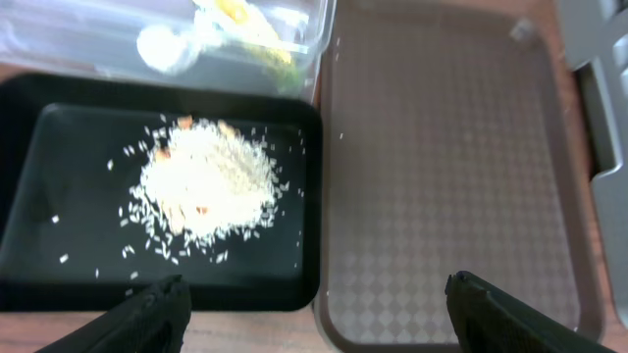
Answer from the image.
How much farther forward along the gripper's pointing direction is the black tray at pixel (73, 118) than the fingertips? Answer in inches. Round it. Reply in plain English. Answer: 9 in from the fingertips.
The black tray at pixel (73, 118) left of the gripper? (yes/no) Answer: yes
